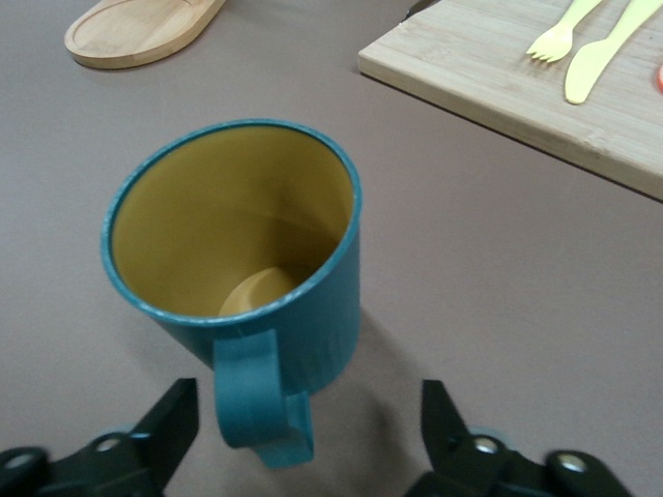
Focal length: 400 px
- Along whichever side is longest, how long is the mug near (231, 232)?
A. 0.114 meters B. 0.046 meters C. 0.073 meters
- A
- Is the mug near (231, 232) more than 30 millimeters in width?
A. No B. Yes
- B
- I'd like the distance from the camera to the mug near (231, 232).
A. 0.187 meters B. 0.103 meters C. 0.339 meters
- A
